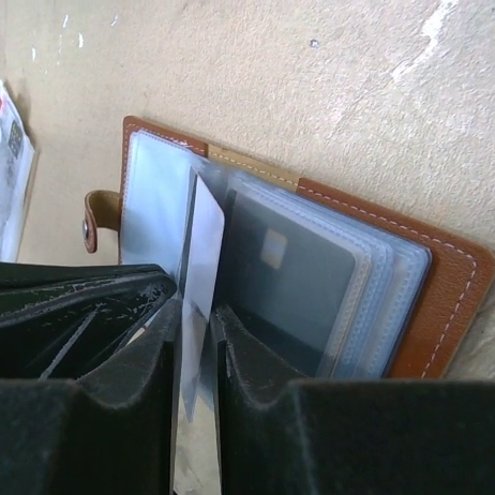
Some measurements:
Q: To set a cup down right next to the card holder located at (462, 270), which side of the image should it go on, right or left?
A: right
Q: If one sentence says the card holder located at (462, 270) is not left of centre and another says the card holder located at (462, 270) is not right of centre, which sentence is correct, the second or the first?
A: the first
